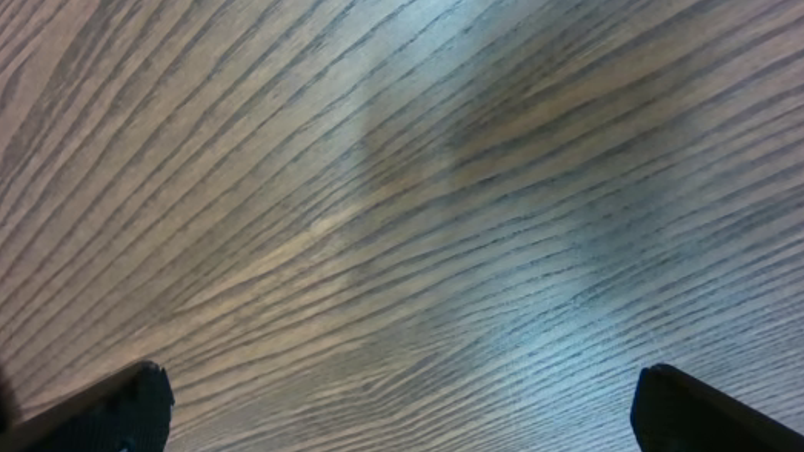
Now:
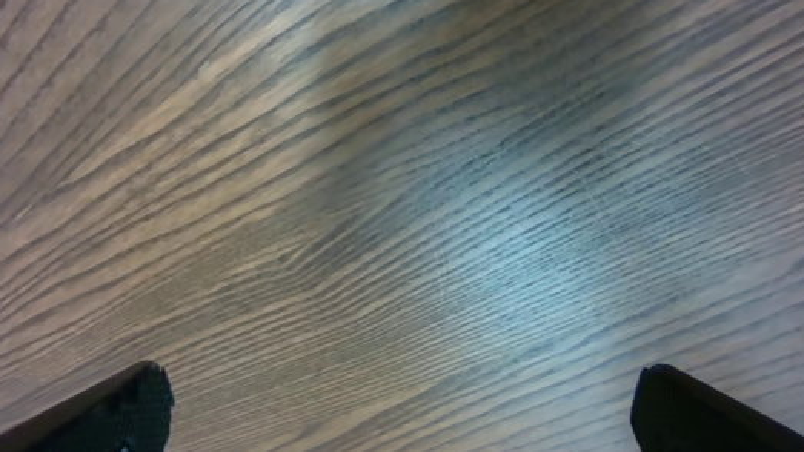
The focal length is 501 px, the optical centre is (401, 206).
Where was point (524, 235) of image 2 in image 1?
[594, 380]
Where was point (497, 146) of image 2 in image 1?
[570, 300]
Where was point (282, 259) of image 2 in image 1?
[365, 387]
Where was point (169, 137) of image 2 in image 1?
[278, 276]
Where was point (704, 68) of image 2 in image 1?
[761, 243]
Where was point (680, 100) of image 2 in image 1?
[740, 268]
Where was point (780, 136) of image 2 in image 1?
out of view
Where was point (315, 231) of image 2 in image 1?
[399, 364]
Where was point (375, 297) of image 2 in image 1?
[450, 428]
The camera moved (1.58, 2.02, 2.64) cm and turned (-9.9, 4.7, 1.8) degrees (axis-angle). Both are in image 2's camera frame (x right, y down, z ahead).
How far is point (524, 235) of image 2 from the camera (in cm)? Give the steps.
In image 1: (594, 380)
Lens distortion: small
With the camera's turn undone = (594, 380) rotated by (9.9, -4.7, -1.8) degrees = (545, 279)
Shift in y = 279 - 235 = 44 px
Pixels from centre = 279 - 206 = 73 px
Depth = (focal length * move down - pixels from centre * move ahead) / shift = (501 * 2.02 - 73 * 2.64) / 44 = (1012.02 - 192.72) / 44 = 819.3 / 44 = 18.6 cm
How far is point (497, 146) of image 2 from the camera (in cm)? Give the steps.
In image 1: (570, 300)
Lens distortion: small
With the camera's turn undone = (570, 300) rotated by (9.9, -4.7, -1.8) degrees = (524, 207)
Shift in y = 207 - 146 = 61 px
Pixels from centre = 207 - 206 = 1 px
Depth = (focal length * move down - pixels from centre * move ahead) / shift = (501 * 2.02 - 1 * 2.64) / 61 = (1012.02 - 2.64) / 61 = 1009.38 / 61 = 16.5 cm
